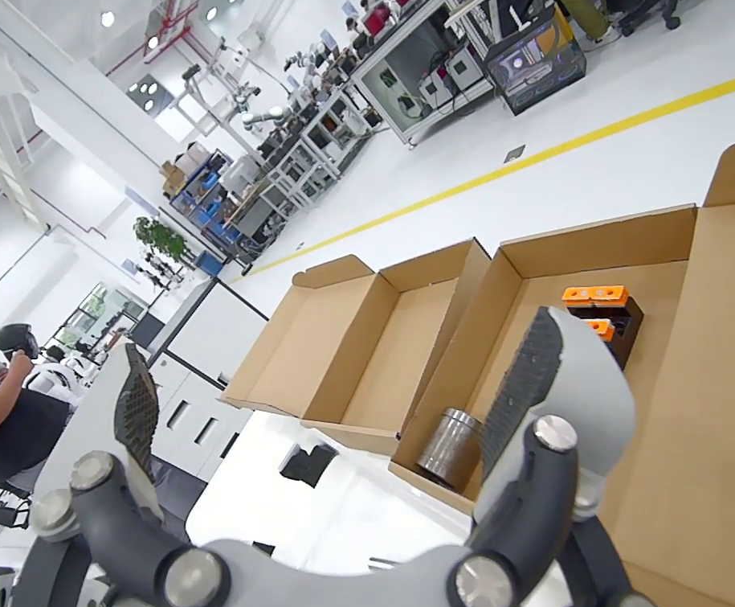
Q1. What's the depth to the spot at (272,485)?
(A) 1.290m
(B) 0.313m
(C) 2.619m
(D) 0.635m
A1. (D) 0.635m

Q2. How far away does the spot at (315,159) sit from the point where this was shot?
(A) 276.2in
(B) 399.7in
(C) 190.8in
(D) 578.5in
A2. (C) 190.8in

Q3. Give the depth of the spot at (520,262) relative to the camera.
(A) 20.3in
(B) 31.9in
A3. (A) 20.3in

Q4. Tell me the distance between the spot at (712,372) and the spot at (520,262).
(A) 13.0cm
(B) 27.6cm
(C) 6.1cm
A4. (B) 27.6cm

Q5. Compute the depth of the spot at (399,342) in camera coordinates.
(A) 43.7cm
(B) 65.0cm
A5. (B) 65.0cm

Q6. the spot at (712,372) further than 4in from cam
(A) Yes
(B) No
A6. (A) Yes

